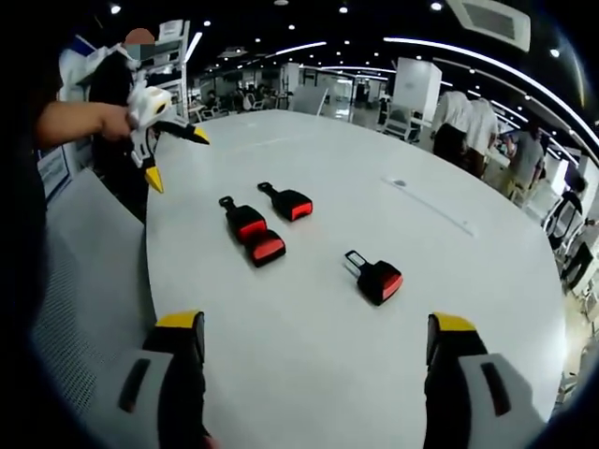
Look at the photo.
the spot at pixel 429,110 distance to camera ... 351.1 cm
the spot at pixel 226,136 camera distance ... 84.0 cm
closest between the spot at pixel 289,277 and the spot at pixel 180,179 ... The spot at pixel 289,277
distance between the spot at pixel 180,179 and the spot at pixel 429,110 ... 529.4 cm
